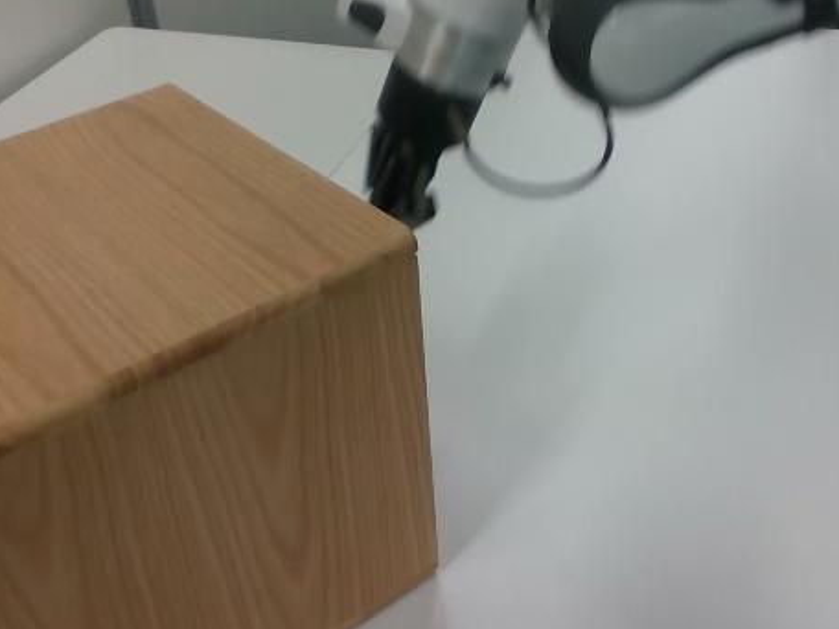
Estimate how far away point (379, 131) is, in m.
0.924
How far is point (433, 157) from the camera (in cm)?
84.7
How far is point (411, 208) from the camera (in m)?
0.847
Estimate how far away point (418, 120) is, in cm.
82.7
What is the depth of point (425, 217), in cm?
85.8
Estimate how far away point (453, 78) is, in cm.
79.8
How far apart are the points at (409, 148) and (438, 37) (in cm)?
10.1
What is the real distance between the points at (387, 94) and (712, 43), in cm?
24.9
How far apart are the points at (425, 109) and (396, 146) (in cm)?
6.7
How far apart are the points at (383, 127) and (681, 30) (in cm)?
30.3
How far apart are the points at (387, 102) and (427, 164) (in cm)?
5.6
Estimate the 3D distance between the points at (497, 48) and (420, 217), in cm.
14.3
